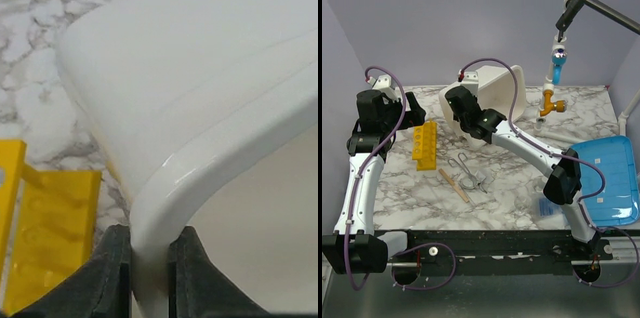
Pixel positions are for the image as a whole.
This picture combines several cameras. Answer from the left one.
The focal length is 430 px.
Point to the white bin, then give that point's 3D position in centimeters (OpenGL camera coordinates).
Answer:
[257, 113], at (3.0, 1.4, -12.9)

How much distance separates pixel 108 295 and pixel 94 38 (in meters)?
0.165

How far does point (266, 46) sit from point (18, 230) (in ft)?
1.056

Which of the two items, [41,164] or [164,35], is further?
[41,164]

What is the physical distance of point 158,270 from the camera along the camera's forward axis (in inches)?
4.88

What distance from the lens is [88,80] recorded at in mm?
204

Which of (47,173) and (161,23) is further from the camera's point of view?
(47,173)

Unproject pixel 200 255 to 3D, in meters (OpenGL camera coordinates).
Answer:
(0.011, -0.025, -0.110)

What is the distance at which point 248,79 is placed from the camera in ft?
0.520

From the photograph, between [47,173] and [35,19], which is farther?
[35,19]

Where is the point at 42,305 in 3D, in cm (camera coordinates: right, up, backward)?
(-2.2, -2.8, -8.0)

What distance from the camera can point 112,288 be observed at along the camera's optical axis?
0.291 feet

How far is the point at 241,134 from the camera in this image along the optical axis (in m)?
0.126

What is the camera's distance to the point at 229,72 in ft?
0.540

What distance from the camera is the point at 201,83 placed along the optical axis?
16.7 centimetres

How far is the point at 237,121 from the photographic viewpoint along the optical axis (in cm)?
13.0

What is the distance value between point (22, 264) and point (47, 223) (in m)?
0.044

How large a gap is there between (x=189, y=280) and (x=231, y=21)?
0.128m
